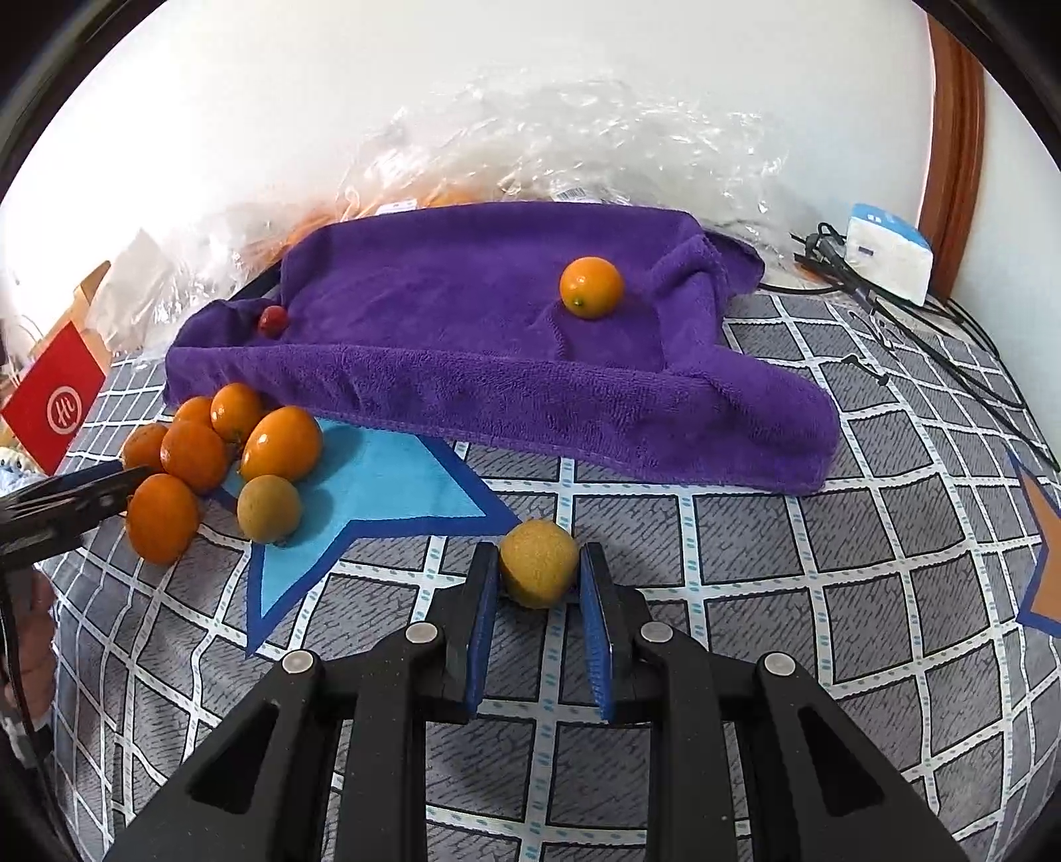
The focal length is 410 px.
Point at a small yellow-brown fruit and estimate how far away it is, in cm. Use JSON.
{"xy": [538, 562], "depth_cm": 10.7}
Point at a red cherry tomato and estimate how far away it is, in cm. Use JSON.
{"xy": [272, 320], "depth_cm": 22.5}
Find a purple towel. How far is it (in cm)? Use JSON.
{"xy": [463, 318], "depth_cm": 21.7}
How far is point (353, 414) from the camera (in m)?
0.169
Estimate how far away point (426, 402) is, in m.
0.152
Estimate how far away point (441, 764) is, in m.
0.084
